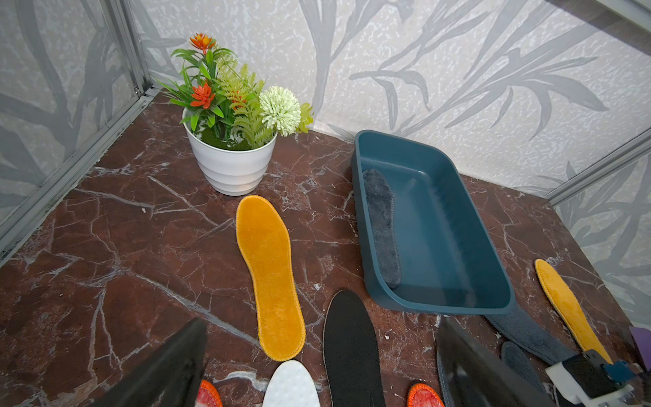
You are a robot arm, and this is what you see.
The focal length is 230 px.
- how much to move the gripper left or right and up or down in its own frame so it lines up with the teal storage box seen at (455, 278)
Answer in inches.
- 10 inches right, then 9 inches down.
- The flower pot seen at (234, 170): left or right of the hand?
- Left.
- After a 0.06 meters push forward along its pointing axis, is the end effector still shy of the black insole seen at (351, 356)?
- Yes.
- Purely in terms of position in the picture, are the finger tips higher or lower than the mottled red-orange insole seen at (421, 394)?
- Higher.
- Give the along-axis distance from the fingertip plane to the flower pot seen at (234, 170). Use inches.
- Approximately 10 inches.
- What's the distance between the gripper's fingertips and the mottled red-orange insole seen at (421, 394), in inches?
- Approximately 12 inches.
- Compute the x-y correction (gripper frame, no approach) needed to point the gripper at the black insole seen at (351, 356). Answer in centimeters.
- 4 centimeters right, then 22 centimeters down.
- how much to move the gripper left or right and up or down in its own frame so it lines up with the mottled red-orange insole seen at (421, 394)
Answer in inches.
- 5 inches right, then 10 inches down.
